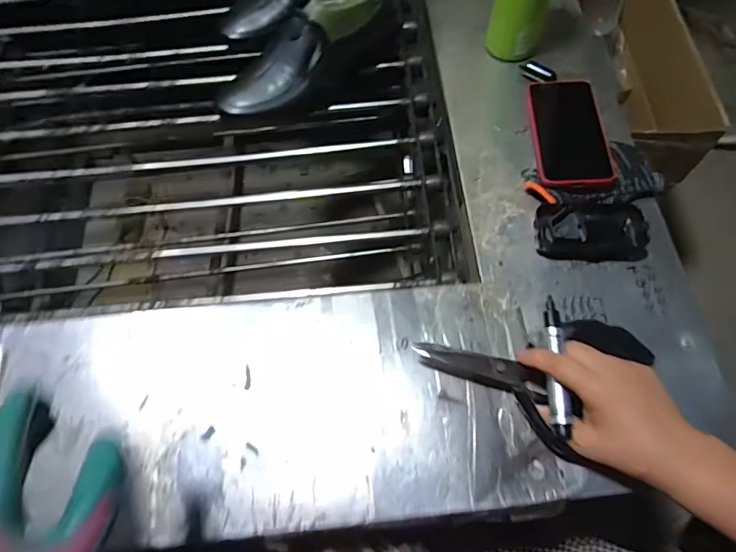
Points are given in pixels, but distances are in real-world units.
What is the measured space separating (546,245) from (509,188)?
3.24 inches

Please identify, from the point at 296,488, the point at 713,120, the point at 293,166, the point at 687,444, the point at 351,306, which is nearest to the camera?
the point at 687,444

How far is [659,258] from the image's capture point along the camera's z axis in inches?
19.94

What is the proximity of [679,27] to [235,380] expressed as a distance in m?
0.835

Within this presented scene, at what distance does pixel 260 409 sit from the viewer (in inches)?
17.90

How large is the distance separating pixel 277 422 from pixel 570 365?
0.261 m

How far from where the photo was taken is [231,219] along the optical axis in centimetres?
135.1

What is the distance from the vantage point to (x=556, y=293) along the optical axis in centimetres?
50.2

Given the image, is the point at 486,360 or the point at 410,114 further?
the point at 410,114

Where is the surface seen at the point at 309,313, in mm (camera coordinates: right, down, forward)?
(-57, 37, 490)

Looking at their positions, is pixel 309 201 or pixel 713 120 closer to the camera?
pixel 713 120

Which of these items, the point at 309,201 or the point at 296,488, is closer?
the point at 296,488

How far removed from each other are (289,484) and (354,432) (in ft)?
0.230

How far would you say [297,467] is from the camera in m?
0.438

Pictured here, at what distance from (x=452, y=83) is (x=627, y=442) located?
0.437 m

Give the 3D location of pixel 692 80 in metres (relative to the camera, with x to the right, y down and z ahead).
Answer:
(0.504, -0.304, 0.761)

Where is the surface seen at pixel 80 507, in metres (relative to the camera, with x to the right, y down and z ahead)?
(-0.166, 0.134, 0.291)

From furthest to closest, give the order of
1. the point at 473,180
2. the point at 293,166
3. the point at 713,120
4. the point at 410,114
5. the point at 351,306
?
the point at 293,166 → the point at 713,120 → the point at 410,114 → the point at 473,180 → the point at 351,306

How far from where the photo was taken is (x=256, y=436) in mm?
446

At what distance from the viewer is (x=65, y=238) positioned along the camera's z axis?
1.254 meters

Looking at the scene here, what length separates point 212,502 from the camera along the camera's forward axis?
0.425m

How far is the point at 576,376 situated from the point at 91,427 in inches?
16.61

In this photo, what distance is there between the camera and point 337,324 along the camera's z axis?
0.487m
